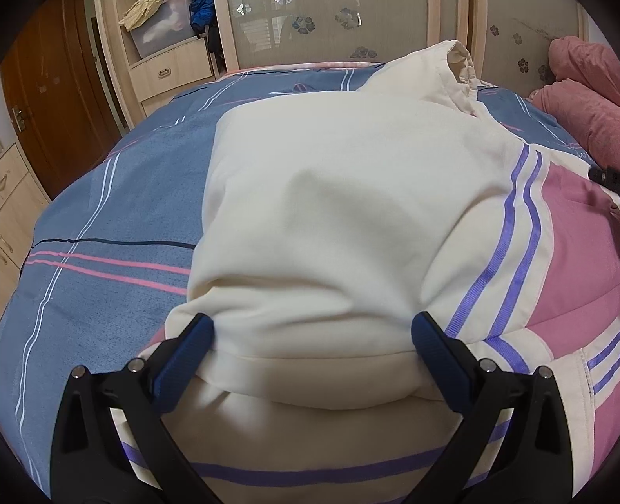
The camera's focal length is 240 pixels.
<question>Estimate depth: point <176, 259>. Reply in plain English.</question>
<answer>It's about 132 millimetres away.</answer>
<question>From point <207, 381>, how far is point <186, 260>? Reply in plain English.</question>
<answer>74 millimetres or so.</answer>
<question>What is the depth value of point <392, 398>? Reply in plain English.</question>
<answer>Somewhere near 78 millimetres.</answer>
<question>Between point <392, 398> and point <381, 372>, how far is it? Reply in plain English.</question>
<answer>It's about 13 millimetres.</answer>
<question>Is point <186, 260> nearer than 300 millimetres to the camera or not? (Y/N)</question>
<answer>Y.</answer>
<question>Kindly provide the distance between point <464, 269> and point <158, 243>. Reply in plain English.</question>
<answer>Approximately 179 millimetres.</answer>
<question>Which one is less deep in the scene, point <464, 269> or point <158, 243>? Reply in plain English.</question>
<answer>I'd say point <464, 269>.</answer>
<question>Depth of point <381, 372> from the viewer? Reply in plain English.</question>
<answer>Roughly 81 millimetres from the viewpoint.</answer>
